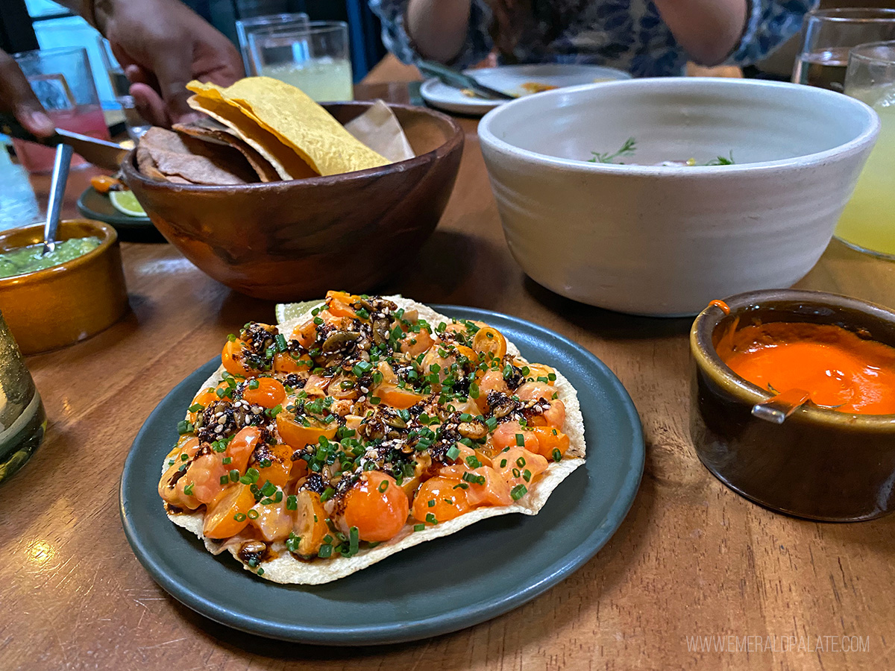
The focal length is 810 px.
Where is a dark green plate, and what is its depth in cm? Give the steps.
Location: (418, 569)
Opposite edges: (153, 577), (636, 484)
Span in pixels = √((636 - 153)² + (577 - 484)²) = 492 px
Real span ≈ 17.2 cm
Depth = focal length × real span / span in pixels = 810 × 17.2 / 492 = 28.3 cm
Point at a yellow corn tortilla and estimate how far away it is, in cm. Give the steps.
Location: (406, 536)
Opposite edges: (209, 550), (581, 429)
Span in pixels = √((581 - 209)² + (550 - 429)²) = 391 px
Real span ≈ 14.0 cm
Depth = focal length × real span / span in pixels = 810 × 14.0 / 391 = 29.0 cm
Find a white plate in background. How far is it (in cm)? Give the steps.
Location: (513, 84)
Opposite edges: (424, 98), (627, 73)
Span in pixels = √((627 - 424)² + (98 - 73)²) = 205 px
Real span ≈ 21.1 cm
Depth = focal length × real span / span in pixels = 810 × 21.1 / 205 = 83.4 cm
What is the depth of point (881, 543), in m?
0.293
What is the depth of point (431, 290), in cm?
48.0
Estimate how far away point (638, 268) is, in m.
0.384
